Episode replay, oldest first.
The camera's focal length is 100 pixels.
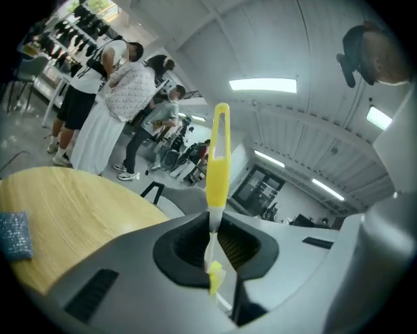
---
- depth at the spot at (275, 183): 4.12 m
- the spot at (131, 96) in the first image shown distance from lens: 0.56 m
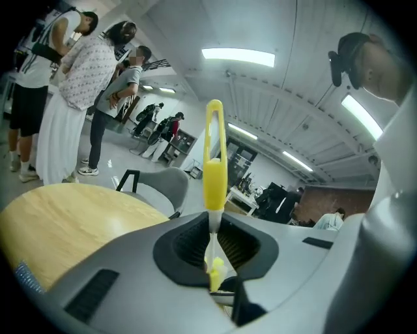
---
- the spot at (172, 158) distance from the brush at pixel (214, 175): 3.15 m
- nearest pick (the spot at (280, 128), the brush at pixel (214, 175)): the brush at pixel (214, 175)
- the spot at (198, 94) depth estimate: 3.16 m
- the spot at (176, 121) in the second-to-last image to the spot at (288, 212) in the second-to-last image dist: 5.23 m
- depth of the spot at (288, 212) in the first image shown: 3.40 m
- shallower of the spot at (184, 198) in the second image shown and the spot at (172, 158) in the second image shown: the spot at (184, 198) in the second image shown
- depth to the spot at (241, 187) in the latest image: 2.67 m
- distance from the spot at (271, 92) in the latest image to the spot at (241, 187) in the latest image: 2.38 m
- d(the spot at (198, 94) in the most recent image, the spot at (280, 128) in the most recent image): 3.06 m
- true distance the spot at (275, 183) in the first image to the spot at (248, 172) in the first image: 1.45 m
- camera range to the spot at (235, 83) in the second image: 1.76 m
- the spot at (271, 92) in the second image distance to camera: 1.46 m
